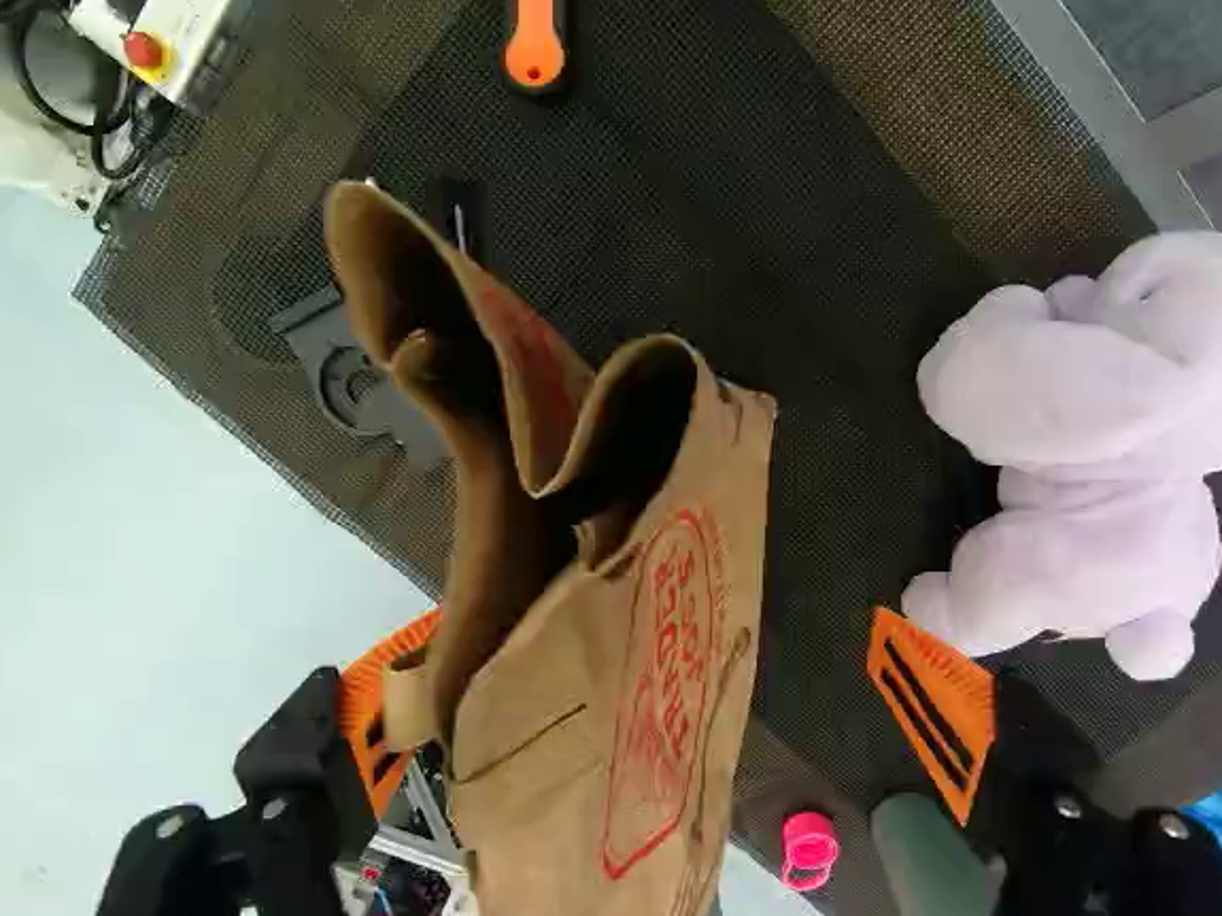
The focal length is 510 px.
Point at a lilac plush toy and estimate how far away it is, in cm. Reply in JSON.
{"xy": [1129, 383], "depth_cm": 24.6}
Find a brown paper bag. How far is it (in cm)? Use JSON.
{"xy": [583, 681], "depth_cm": 15.4}
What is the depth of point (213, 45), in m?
0.454
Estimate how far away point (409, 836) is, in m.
0.622
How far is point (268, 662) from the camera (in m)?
1.193
